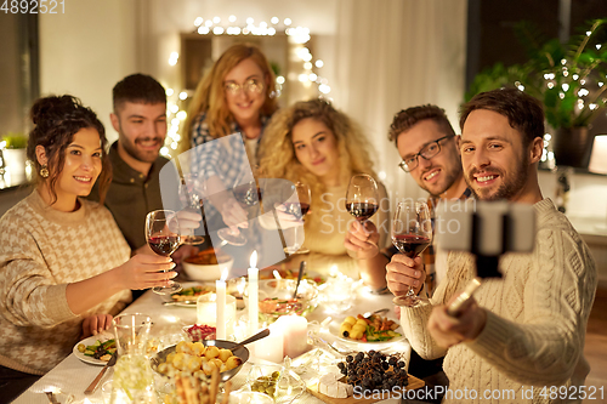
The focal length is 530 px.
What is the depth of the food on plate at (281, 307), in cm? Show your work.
Opposite edges: (258, 305), (303, 308)
True size ≈ 14.1 cm
Size in the image = √((303 − 258)² + (308 − 305)²) = 45 px
Distance from the camera = focal length × true size / size in the image = 530 × 14.1 / 45 = 166.1 cm
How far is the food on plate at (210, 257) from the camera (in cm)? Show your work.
Opposite edges: (185, 259), (231, 259)
True size ≈ 19.0 cm
Size in the image = 231 − 185 = 46 px
Distance from the camera = focal length × true size / size in the image = 530 × 19.0 / 46 = 218.9 cm
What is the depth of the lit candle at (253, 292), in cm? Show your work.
Opposite edges: (253, 251), (253, 334)
True size ≈ 23.8 cm
Size in the image = 334 − 251 = 83 px
Distance from the camera = focal length × true size / size in the image = 530 × 23.8 / 83 = 152.0 cm
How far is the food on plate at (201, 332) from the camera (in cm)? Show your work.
Opposite edges: (184, 330), (215, 330)
True size ≈ 8.9 cm
Size in the image = 215 − 184 = 31 px
Distance from the camera = focal length × true size / size in the image = 530 × 8.9 / 31 = 152.2 cm
